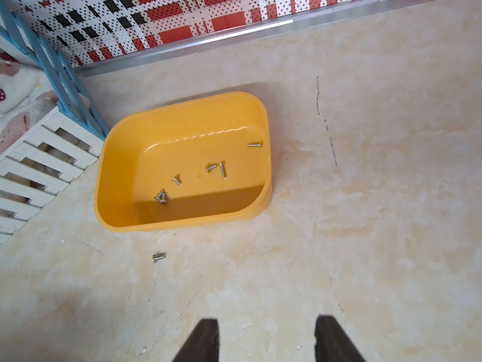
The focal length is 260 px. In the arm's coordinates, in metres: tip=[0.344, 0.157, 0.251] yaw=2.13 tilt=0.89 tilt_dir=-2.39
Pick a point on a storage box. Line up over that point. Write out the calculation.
Storage box: at (203, 119)
Spot straight below the gripper: (308, 318)
Gap right in the image ≈ -0.138 m
Gap up in the image ≈ 0.254 m
Image right, in the arm's axes = (cos(yaw), sin(yaw)) = (cos(2.13), sin(2.13)) = (-0.531, 0.848)
Image up, in the arm's axes = (-sin(yaw), cos(yaw)) = (-0.848, -0.531)
Move = gap right × image right + gap up × image up = -0.138 × (-0.531, 0.848) + 0.254 × (-0.848, -0.531) = (-0.142, -0.252) m
New position = tip + move = (0.344, 0.157) + (-0.142, -0.252) = (0.202, -0.095) m
Length of the move = √((-0.142)² + (-0.252)²) = 0.289 m
Lined up already (within 0.02 m)? 0.289 ≥ 0.02, so no
